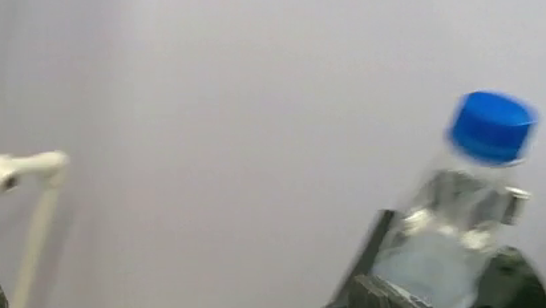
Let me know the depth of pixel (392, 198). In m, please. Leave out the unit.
0.789
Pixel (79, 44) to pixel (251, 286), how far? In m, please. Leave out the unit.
0.471
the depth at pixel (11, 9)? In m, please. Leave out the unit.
0.929
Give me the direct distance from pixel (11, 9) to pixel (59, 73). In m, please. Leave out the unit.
0.136
